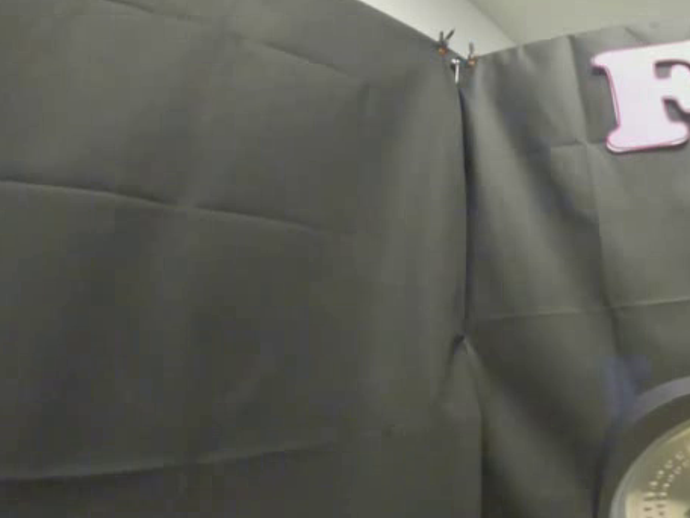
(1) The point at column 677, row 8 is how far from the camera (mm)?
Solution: I'd estimate 2135 mm.
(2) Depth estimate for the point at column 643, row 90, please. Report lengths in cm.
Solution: Estimated at 94.0 cm.
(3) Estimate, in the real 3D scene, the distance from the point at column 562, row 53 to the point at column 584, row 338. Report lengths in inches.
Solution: They're about 35.1 in apart.
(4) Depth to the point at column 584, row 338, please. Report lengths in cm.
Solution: That's 85.2 cm.
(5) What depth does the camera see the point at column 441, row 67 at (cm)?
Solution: Approximately 129.3 cm.
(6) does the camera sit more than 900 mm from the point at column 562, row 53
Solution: Yes
